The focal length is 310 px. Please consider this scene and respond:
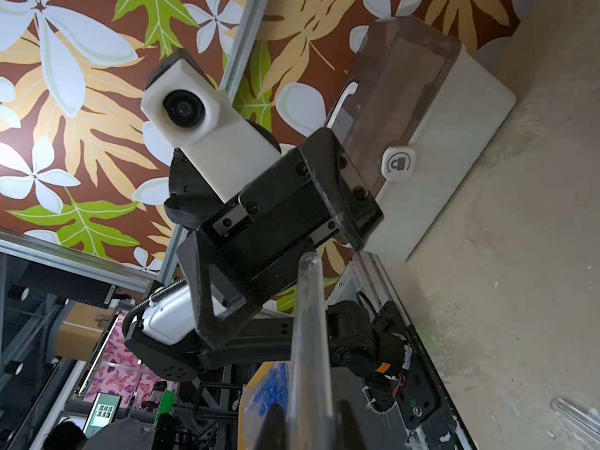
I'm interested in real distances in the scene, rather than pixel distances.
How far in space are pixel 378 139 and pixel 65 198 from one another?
605mm

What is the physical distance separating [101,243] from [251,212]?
2.046 feet

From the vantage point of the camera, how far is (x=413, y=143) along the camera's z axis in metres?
0.47

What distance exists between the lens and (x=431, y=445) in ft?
1.35

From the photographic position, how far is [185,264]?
0.19m

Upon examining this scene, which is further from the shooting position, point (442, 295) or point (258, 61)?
point (258, 61)

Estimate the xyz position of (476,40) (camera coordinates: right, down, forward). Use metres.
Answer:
(0.329, -0.319, 0.600)

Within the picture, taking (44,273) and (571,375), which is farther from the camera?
(44,273)

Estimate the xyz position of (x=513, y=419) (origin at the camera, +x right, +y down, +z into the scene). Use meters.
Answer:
(0.238, 0.203, 0.336)

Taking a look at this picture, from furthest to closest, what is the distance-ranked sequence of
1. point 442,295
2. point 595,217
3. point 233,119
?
point 442,295, point 595,217, point 233,119

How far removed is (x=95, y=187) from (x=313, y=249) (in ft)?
1.94

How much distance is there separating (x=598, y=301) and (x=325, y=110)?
0.49 meters

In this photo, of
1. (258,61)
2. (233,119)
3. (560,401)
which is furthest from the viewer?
(258,61)

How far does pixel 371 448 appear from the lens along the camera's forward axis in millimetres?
507

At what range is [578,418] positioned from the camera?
0.936 feet

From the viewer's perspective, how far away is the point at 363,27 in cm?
57.0

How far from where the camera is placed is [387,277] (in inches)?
24.98

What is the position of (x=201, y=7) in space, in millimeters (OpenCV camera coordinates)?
(-158, -324, 525)

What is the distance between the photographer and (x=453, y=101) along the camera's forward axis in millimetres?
457

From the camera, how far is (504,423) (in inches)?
13.48

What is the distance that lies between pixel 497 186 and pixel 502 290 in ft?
0.49

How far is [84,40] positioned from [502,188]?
68.1 centimetres

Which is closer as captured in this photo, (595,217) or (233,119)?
(233,119)
